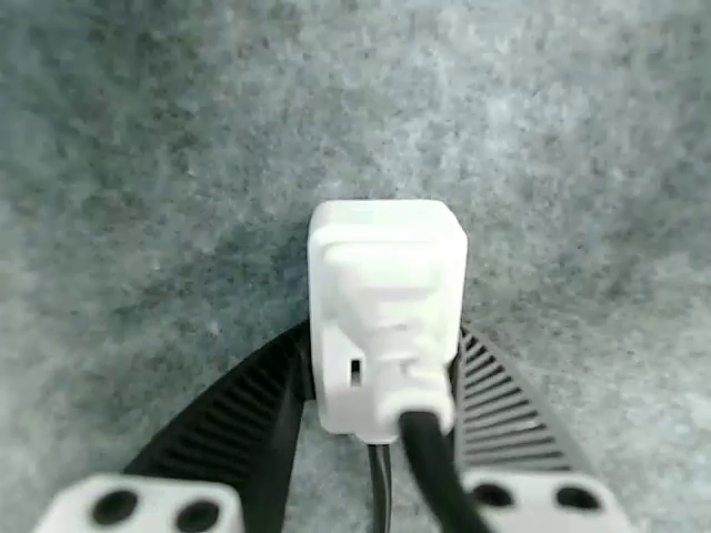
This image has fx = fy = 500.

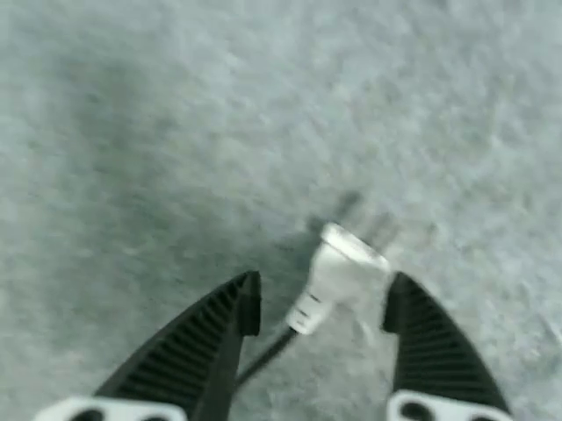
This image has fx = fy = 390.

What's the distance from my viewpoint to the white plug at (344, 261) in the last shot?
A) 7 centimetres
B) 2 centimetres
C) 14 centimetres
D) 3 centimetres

C

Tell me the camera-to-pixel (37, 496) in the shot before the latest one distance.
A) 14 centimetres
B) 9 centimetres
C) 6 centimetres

A

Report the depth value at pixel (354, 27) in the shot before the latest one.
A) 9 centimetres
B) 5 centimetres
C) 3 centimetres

A

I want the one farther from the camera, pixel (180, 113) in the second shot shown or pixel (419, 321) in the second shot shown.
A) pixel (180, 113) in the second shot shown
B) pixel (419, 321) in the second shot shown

A

